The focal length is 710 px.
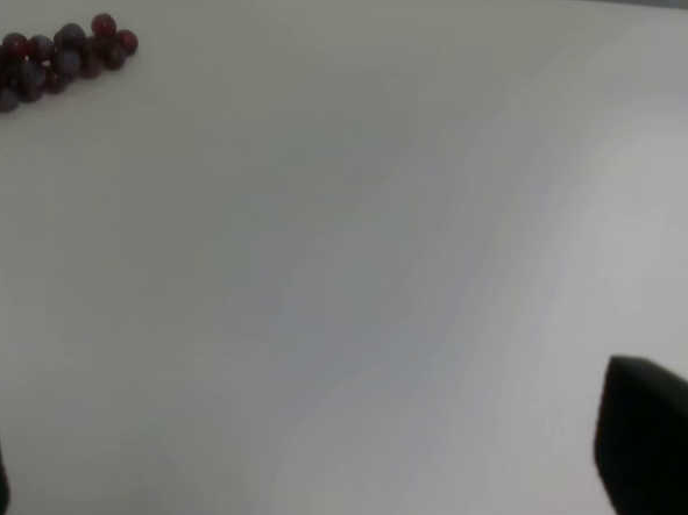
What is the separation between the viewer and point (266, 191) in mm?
467

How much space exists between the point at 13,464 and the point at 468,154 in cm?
33.3

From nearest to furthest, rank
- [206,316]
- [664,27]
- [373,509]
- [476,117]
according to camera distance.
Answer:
[373,509]
[206,316]
[476,117]
[664,27]

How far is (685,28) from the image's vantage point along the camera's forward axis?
583 mm

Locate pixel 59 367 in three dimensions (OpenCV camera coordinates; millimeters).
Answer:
(-154, 60, 390)

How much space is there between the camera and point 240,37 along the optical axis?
55.4 centimetres

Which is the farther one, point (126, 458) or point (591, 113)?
point (591, 113)

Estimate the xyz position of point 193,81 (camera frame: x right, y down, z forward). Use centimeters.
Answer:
(-10.9, -12.8, 52.4)

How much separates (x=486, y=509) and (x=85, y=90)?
0.387 meters

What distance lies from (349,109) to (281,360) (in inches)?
8.06

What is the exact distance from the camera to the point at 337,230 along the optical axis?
1.479 ft

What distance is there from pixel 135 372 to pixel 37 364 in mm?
53

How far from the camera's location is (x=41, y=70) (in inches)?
19.21

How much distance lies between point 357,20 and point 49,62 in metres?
0.232

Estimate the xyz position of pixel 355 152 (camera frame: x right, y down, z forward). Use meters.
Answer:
(0.008, -0.072, 0.490)

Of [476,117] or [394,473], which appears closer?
[394,473]

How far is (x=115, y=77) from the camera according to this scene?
1.719ft

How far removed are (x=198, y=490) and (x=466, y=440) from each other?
139 mm

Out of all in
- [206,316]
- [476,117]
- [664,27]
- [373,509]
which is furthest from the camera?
[664,27]

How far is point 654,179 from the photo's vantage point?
0.486m

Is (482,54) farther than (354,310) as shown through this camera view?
Yes

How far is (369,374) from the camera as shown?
39.4 centimetres

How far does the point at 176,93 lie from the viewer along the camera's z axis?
51.6cm
